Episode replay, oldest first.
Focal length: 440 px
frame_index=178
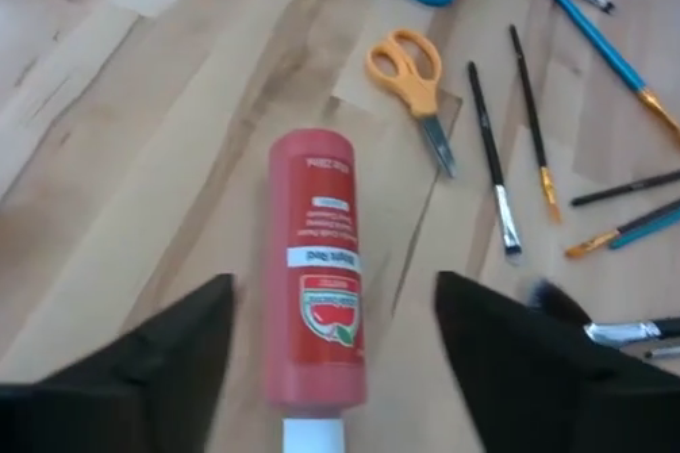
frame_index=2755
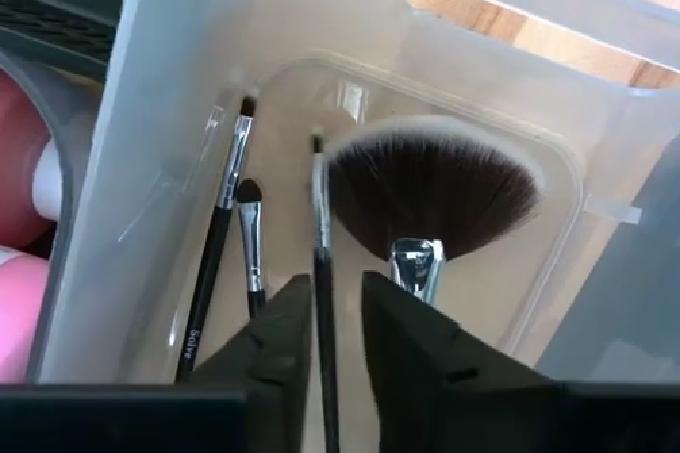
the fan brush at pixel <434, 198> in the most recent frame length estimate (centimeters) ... 6.4
